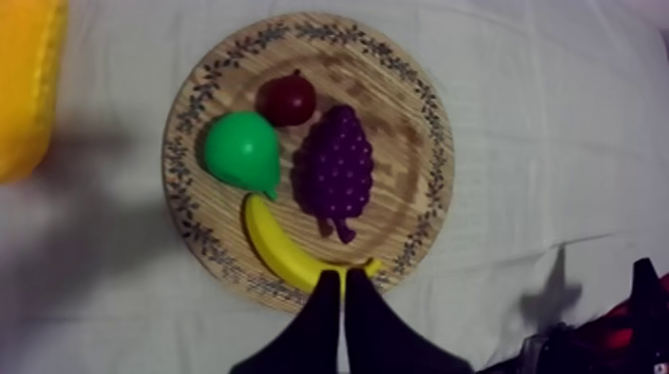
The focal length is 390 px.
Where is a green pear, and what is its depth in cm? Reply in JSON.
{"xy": [243, 149], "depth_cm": 32.1}
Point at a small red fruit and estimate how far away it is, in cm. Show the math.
Location: (287, 97)
Endpoints: (276, 78), (296, 125)
Span in the image = √((296 - 276)² + (125 - 78)²) = 51 px
Actual span ≈ 5.0 cm
Depth = focal length × actual span / span in the image = 390 × 5.0 / 51 = 38.2 cm
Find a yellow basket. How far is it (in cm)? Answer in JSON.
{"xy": [25, 90], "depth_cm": 20.8}
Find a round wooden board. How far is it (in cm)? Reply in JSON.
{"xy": [407, 128], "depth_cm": 44.0}
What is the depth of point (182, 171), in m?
0.353
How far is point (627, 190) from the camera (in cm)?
64.0
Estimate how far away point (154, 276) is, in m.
0.350
